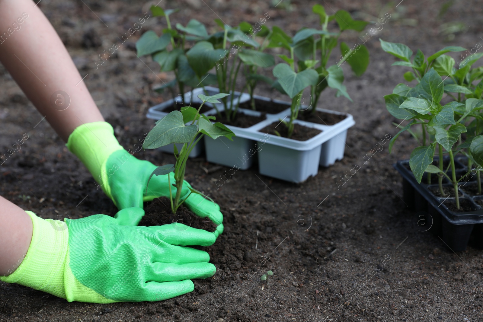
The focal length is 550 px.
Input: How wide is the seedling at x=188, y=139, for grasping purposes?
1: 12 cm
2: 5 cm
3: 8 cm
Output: 3
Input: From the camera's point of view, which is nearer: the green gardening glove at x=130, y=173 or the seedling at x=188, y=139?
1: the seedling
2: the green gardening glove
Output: 1
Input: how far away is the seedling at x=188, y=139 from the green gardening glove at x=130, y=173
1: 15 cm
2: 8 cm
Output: 1
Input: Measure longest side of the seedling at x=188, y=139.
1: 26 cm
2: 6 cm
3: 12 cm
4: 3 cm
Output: 3
